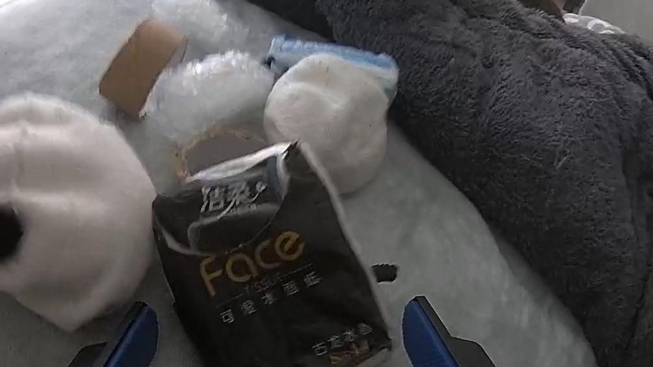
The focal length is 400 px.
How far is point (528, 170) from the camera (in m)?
0.20
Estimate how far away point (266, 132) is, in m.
0.18
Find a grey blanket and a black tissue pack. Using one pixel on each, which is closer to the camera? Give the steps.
Grey blanket: at (571, 122), depth ≈ 19.8 cm
Black tissue pack: at (273, 278), depth ≈ 11.1 cm
Comparison: 11.1 < 19.8
Closer to the camera: black tissue pack
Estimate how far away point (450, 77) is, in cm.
22.4
